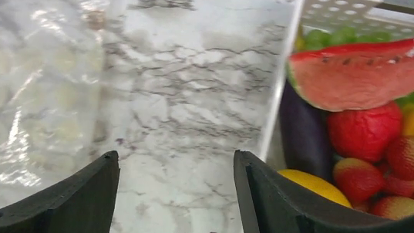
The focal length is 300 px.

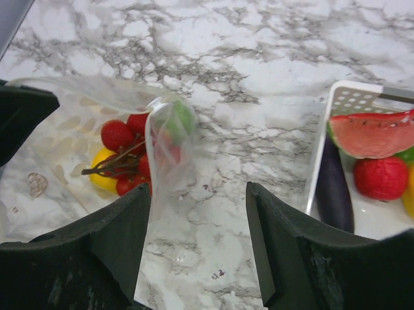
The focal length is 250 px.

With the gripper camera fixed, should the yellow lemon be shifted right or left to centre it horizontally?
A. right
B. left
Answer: A
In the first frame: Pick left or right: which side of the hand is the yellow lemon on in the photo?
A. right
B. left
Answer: A
